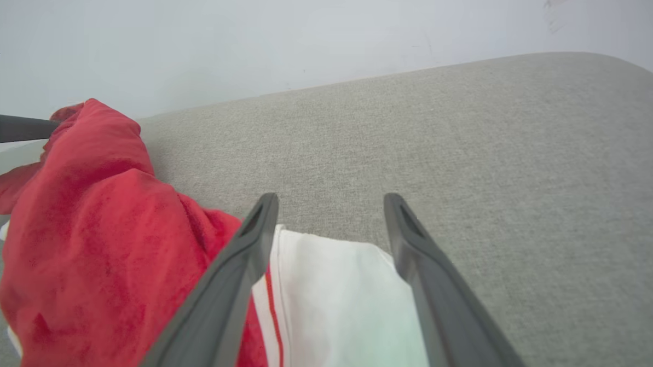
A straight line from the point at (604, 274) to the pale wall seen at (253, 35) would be 53.3cm long.
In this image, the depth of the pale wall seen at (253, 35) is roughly 46.9cm.
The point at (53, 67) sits 51.2cm from the camera.
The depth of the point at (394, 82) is 32.4cm.
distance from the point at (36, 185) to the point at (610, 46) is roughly 79.0cm
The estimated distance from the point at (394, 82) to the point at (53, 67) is 66.9cm.
